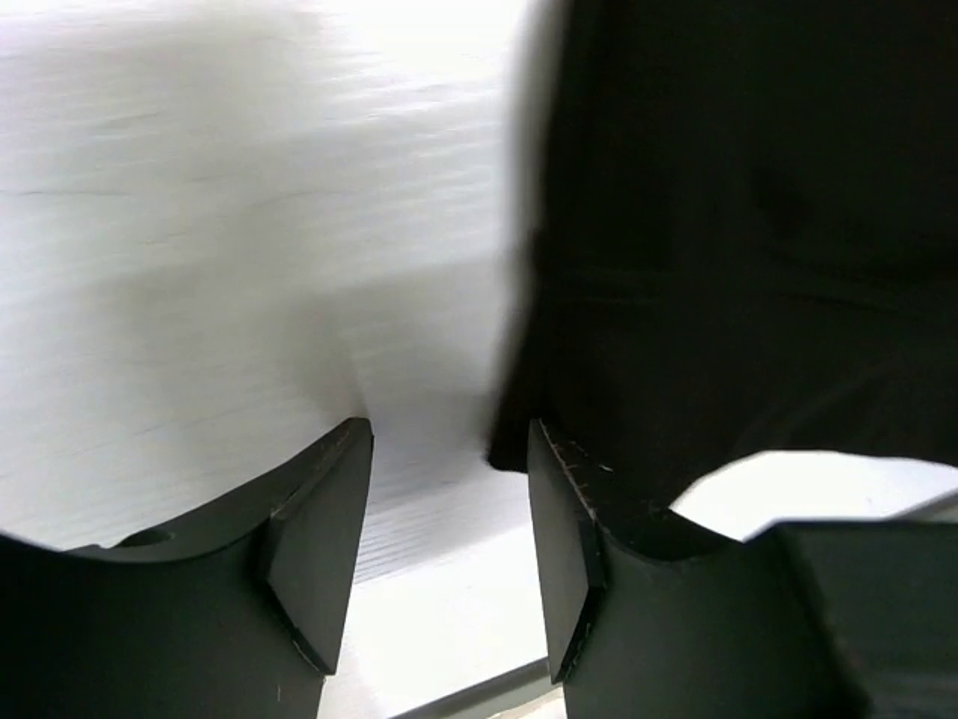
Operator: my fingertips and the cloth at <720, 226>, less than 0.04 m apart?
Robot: no
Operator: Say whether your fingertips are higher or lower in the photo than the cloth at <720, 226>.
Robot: lower
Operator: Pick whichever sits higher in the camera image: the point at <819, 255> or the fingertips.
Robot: the point at <819, 255>
